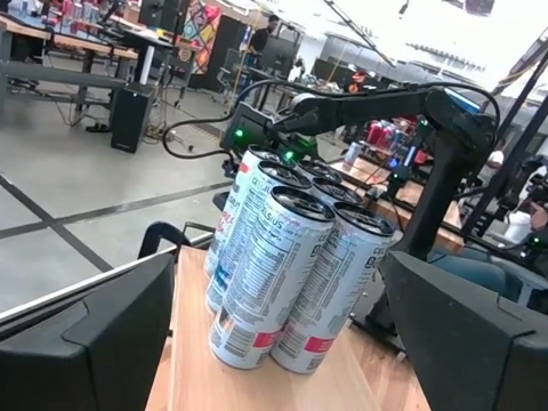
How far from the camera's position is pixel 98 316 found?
6.5 centimetres

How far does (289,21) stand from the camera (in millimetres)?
4965

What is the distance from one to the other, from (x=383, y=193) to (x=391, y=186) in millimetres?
55

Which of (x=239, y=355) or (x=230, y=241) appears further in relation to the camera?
(x=230, y=241)

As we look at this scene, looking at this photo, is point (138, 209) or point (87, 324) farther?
point (138, 209)

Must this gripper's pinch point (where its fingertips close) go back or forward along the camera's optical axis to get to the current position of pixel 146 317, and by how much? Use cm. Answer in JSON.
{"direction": "back", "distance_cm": 2.9}

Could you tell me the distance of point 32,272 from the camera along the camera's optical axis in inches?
64.83

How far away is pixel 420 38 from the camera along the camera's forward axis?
15.108 feet

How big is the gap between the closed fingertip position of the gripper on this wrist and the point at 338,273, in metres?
0.201

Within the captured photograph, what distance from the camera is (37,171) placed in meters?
2.501

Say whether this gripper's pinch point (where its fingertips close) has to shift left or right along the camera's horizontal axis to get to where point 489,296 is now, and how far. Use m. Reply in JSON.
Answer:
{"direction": "right", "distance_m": 0.043}

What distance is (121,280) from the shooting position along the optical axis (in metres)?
0.082

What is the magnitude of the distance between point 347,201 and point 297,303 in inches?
4.02

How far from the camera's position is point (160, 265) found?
93 millimetres

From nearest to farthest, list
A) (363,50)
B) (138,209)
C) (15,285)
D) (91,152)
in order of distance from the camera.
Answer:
1. (15,285)
2. (138,209)
3. (91,152)
4. (363,50)

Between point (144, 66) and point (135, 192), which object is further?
point (144, 66)

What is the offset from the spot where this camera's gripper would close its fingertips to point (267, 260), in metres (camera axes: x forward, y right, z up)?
(0.171, -0.006, -0.022)

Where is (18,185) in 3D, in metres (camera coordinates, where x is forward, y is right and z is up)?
(2.259, -1.656, 0.130)

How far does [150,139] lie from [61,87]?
1.028 m

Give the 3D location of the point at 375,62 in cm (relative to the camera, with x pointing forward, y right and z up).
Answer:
(488.0, 128.8, 184.5)

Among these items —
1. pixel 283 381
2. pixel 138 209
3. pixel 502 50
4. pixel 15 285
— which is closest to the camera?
pixel 283 381

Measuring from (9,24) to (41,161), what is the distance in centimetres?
99.9

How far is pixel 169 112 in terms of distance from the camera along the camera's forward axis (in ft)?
15.805

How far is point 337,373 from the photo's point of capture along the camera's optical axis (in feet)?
1.202

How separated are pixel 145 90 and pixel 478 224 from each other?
9.895 ft

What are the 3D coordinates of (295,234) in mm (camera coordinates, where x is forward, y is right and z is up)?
(269, 15, -21)

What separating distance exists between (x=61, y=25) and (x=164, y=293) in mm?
3713
